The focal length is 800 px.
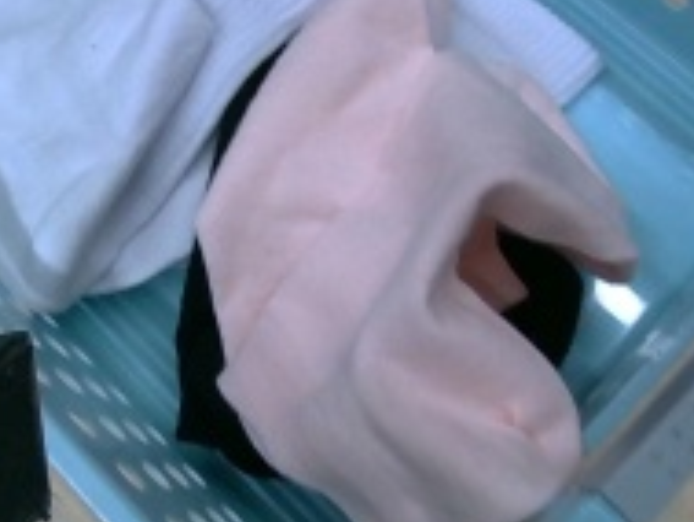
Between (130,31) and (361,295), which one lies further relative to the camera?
(130,31)

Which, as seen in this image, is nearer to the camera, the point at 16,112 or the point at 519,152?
the point at 519,152

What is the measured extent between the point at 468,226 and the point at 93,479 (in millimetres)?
88

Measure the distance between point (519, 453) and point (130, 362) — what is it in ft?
0.408

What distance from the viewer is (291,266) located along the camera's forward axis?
0.201m

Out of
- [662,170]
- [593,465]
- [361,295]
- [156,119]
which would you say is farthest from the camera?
[662,170]

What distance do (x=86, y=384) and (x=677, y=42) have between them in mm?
198

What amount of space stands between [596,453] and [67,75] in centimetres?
17.3

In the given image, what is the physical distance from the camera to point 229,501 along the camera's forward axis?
204 mm

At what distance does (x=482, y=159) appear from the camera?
17.0 centimetres

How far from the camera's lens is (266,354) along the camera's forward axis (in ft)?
0.638

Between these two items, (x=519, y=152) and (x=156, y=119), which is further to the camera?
(x=156, y=119)

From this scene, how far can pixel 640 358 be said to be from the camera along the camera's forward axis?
0.655ft

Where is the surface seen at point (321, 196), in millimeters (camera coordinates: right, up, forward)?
(-6, 16, 204)

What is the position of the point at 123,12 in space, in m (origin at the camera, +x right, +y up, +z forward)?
(-0.062, 0.069, 0.228)

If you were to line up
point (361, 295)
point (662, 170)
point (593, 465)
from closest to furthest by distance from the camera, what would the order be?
point (593, 465), point (361, 295), point (662, 170)

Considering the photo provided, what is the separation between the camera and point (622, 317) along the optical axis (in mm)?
230

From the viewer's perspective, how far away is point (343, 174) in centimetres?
20.5

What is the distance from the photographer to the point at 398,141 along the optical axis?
0.209 metres

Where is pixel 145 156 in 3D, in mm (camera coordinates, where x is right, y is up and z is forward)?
(-55, 28, 220)

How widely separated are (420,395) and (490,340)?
2.0cm

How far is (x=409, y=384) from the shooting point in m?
0.163

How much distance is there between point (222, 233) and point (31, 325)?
5.2cm
